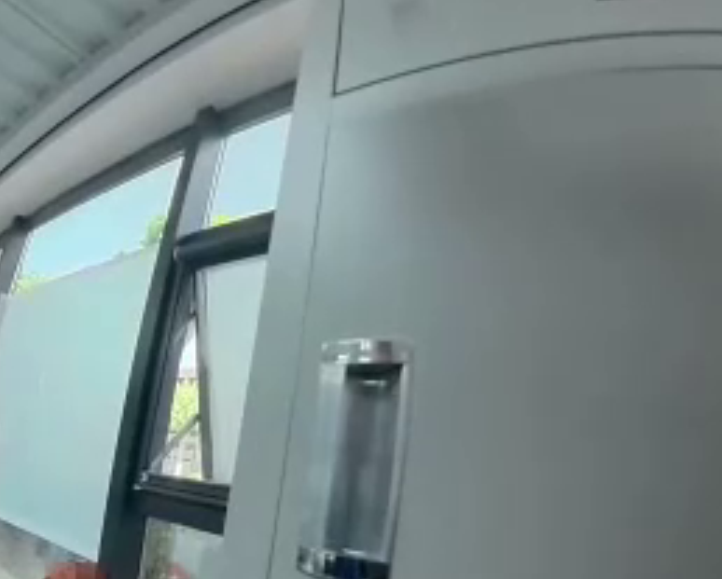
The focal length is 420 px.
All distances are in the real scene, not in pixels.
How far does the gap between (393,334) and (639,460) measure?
0.359ft

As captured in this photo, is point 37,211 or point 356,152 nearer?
point 356,152

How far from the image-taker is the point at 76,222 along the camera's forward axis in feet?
6.92

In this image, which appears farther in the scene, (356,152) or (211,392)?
(211,392)

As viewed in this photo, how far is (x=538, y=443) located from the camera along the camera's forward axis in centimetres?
15.0

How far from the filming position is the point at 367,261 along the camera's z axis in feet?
0.70

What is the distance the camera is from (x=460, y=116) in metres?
0.24

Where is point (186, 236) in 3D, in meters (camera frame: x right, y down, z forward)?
(-0.614, -0.210, 1.454)

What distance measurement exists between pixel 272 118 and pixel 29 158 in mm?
1431

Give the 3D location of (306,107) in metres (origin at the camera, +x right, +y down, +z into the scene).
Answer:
(-0.034, -0.127, 0.293)

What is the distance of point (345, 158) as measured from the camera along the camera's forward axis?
10.01 inches

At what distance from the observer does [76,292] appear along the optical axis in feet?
5.82

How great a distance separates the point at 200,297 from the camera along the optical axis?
1.46 m

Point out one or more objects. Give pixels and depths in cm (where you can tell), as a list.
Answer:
- recessed clear handle (356, 468)
- grey locker door (591, 381): 15.4 cm

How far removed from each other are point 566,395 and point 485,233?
3.14 inches

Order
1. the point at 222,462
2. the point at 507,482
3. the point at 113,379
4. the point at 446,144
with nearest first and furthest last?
the point at 507,482 → the point at 446,144 → the point at 222,462 → the point at 113,379

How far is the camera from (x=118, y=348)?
1.49m

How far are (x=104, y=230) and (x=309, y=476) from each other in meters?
2.20
